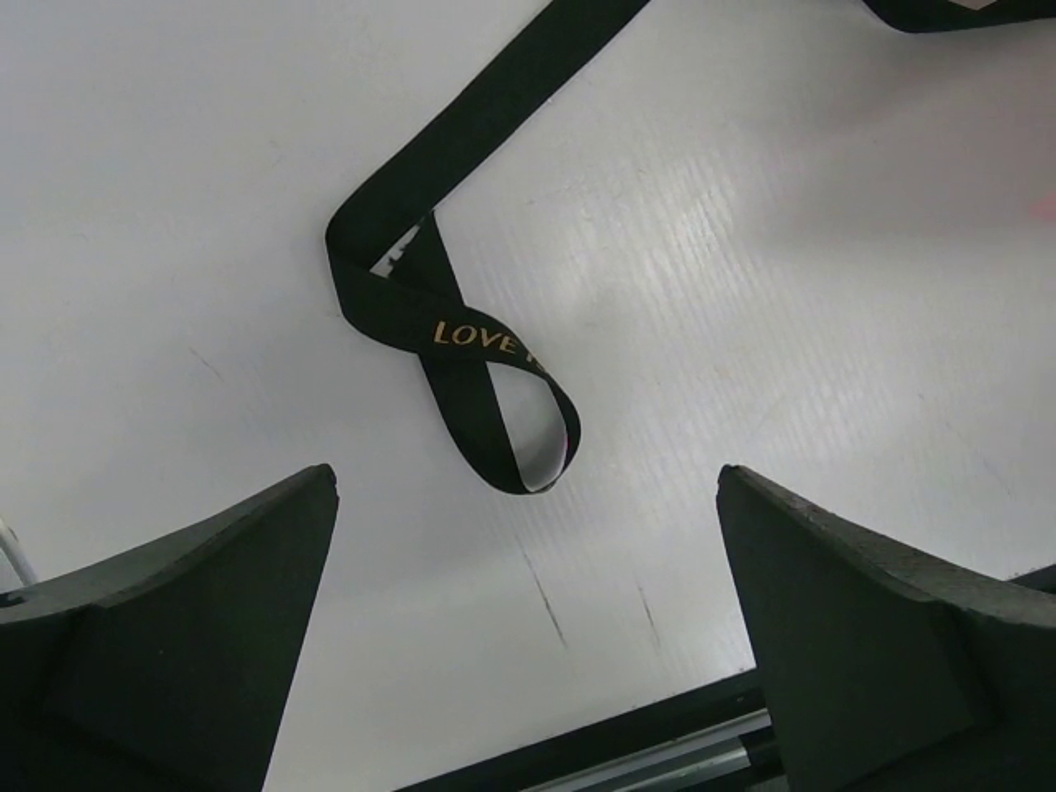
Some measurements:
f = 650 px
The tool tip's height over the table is 12.2 cm.
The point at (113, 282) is 0.0 cm above the table.
